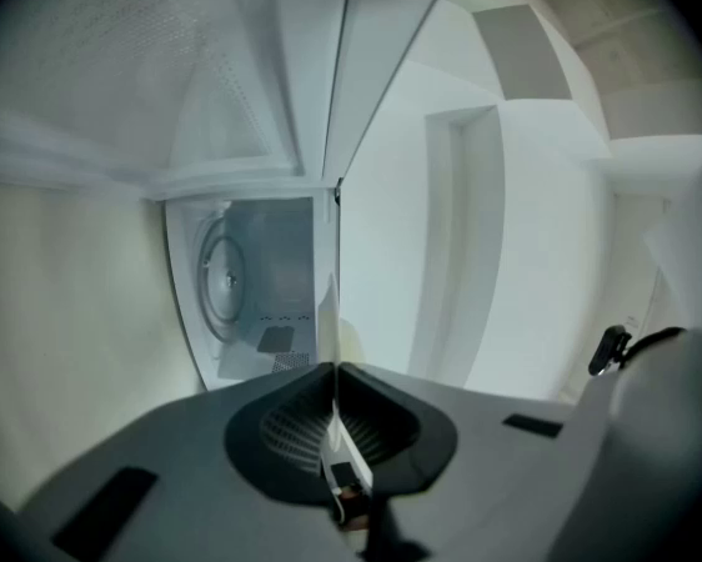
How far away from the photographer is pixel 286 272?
43.4 cm

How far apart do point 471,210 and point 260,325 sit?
67.9cm

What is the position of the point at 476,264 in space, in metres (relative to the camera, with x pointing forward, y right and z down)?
(0.523, 0.386, -0.048)

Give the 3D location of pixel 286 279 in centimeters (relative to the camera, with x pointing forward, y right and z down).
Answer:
(43.8, -15.5, -0.4)

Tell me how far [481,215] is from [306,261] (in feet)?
1.70

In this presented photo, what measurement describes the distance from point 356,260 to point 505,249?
16.20 inches

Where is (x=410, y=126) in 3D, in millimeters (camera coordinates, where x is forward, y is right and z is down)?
(439, 180, -444)

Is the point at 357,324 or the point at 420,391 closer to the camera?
the point at 420,391

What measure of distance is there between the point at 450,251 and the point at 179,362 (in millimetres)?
723

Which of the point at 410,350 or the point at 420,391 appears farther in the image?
the point at 410,350

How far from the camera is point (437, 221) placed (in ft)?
1.75

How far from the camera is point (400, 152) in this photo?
1.500 ft

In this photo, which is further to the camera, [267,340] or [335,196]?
[267,340]

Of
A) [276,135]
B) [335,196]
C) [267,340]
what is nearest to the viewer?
[276,135]

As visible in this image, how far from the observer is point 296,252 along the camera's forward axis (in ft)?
1.40

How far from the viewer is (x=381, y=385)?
80mm

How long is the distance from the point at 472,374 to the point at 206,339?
737 millimetres

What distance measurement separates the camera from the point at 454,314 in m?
0.63

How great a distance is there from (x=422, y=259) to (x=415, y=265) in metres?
0.03

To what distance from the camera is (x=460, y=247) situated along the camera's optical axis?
0.57 metres

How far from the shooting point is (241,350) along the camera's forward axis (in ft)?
1.02

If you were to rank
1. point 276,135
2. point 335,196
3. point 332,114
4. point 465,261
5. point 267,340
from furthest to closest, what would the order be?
point 465,261 → point 267,340 → point 335,196 → point 276,135 → point 332,114

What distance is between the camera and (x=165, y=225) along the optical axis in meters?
0.19
